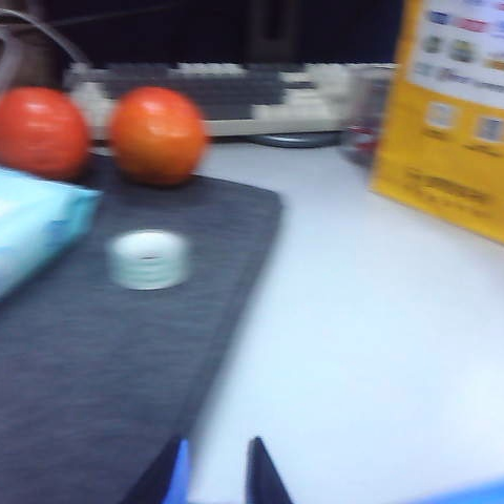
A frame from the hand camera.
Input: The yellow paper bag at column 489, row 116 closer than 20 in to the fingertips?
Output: Yes.
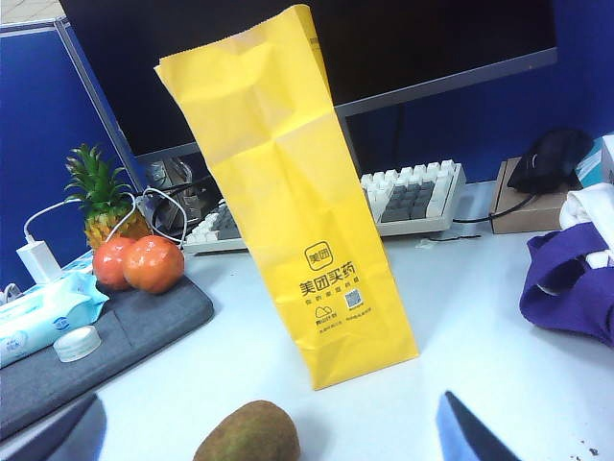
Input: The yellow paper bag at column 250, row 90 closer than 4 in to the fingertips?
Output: No.
